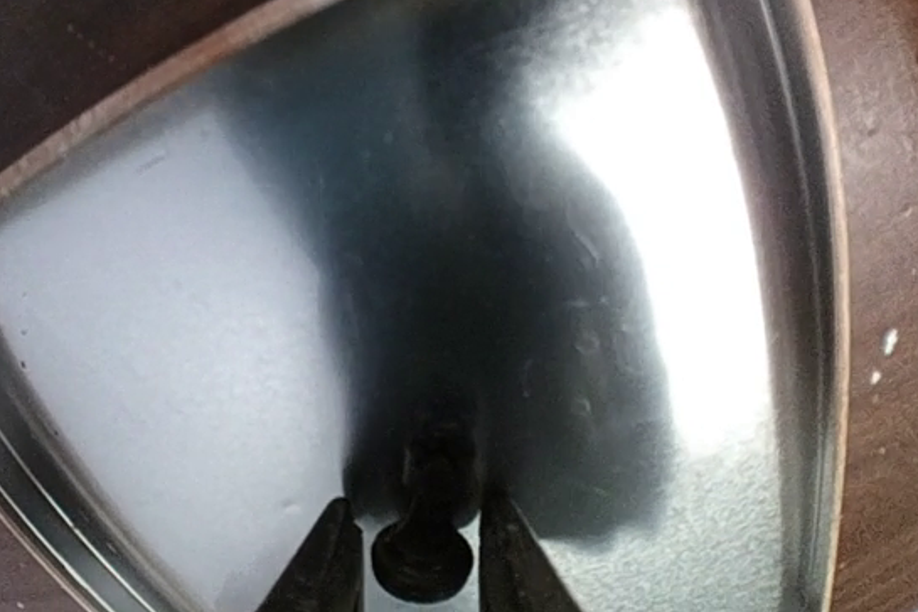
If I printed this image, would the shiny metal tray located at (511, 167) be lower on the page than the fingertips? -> no
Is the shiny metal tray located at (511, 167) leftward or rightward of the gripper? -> right
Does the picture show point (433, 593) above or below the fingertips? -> below
